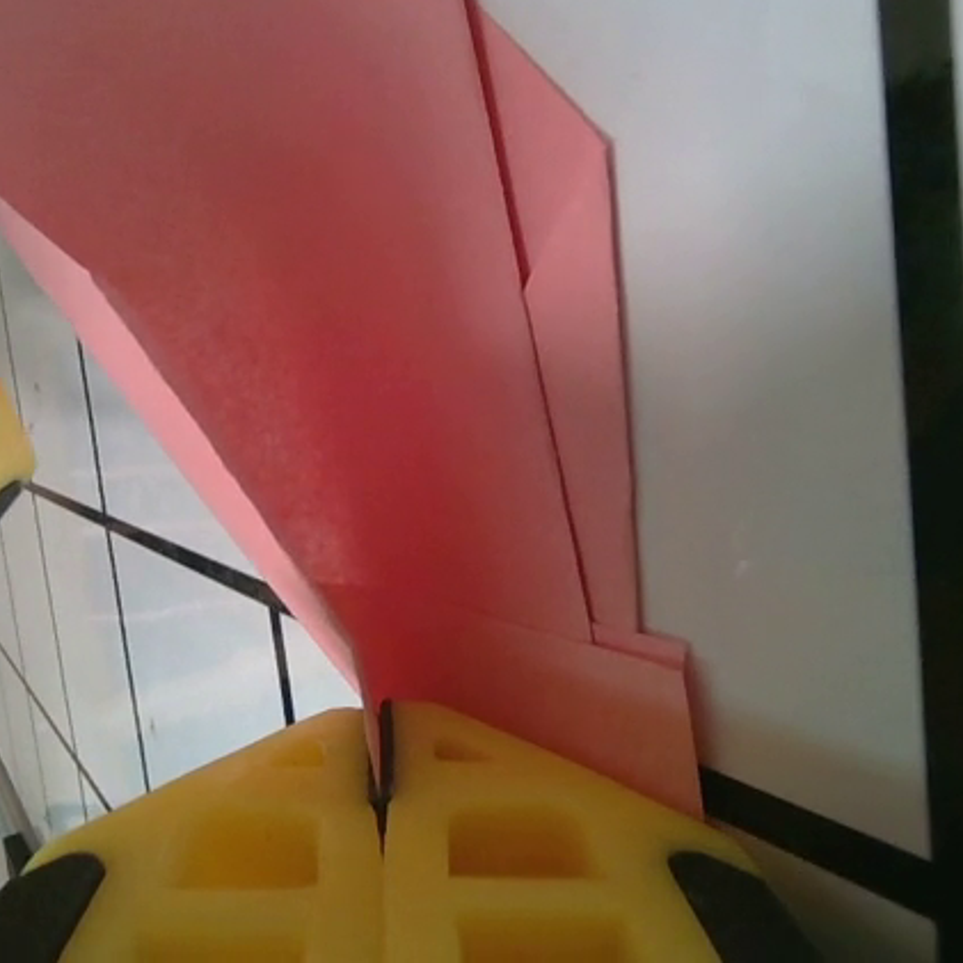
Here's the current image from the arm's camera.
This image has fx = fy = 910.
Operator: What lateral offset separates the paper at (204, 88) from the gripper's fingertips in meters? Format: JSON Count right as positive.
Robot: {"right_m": -0.019}
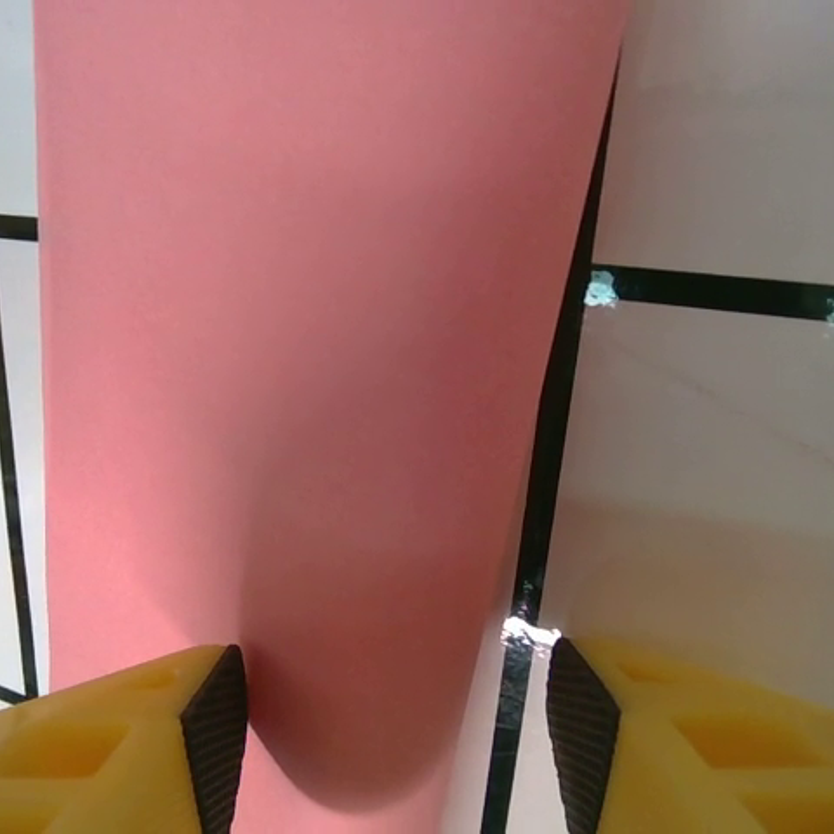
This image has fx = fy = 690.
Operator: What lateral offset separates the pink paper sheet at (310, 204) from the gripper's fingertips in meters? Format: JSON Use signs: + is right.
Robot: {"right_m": -0.012}
